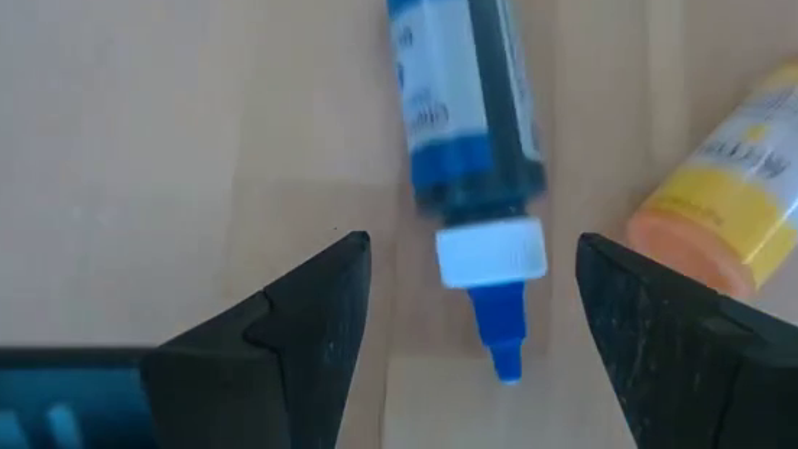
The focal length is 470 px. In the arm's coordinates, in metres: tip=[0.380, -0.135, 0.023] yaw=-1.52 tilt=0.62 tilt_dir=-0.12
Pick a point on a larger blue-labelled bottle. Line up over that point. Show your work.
Larger blue-labelled bottle: at (466, 96)
Going straight down, the gripper lands at: (471, 270)
Offset right in the picture ~ -0.002 m
Offset up in the picture ~ 0.042 m
Picture right, in the arm's axes = (cos(yaw), sin(yaw)) = (cos(-1.52), sin(-1.52)) = (0.051, -0.999)
Picture up, in the arm's axes = (-sin(yaw), cos(yaw)) = (0.999, 0.051)
Move = offset right * picture right + offset up * picture up = -0.002 * (0.051, -0.999) + 0.042 * (0.999, 0.051) = (0.042, 0.004) m
Target = tip + move = (0.380, -0.135) + (0.042, 0.004) = (0.422, -0.131) m
Length of the move = sqrt(0.042**2 + 0.004**2) = 0.042 m
Lined up already (within 0.02 m)? 0.042 >= 0.02, so no
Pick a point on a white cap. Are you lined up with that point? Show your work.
White cap: at (492, 253)
Going straight down, the gripper lands at: (471, 270)
Offset right in the picture ~ 0.005 m
Offset up in the picture ~ 0.004 m
Picture right, in the arm's axes = (cos(yaw), sin(yaw)) = (cos(-1.52), sin(-1.52)) = (0.051, -0.999)
Picture up, in the arm's axes = (-sin(yaw), cos(yaw)) = (0.999, 0.051)
Move = offset right * picture right + offset up * picture up = 0.005 * (0.051, -0.999) + 0.004 * (0.999, 0.051) = (0.004, -0.005) m
Target = tip + move = (0.380, -0.135) + (0.004, -0.005) = (0.384, -0.140) m
Length of the move = sqrt(0.004**2 + (-0.005)**2) = 0.006 m
Lined up (within 0.02 m)? 0.006 < 0.02, so yes
